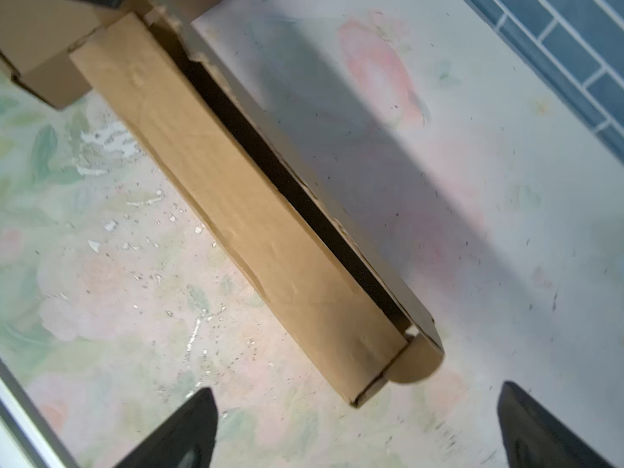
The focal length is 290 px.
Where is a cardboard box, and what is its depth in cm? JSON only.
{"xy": [355, 317], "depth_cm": 16.7}
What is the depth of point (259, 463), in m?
0.29
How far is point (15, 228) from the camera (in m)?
0.31
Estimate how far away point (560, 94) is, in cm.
45.3
